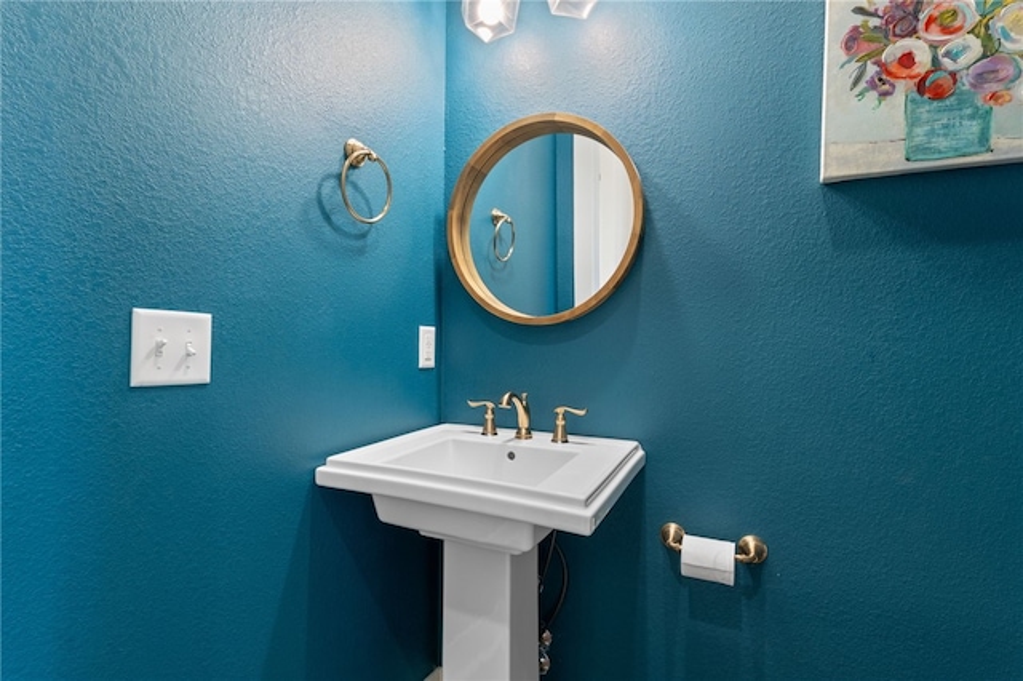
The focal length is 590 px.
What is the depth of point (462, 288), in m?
1.372
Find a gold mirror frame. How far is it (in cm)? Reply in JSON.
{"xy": [472, 191], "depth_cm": 136.8}
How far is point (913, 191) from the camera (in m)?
1.011
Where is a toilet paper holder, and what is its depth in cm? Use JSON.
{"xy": [742, 547], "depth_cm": 110.2}
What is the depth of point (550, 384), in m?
1.273
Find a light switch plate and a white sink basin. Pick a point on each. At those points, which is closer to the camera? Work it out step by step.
Light switch plate: pixel (170, 347), depth: about 82.0 cm
White sink basin: pixel (486, 481), depth: about 92.5 cm
Compare the depths: 82.0 < 92.5
Closer: light switch plate
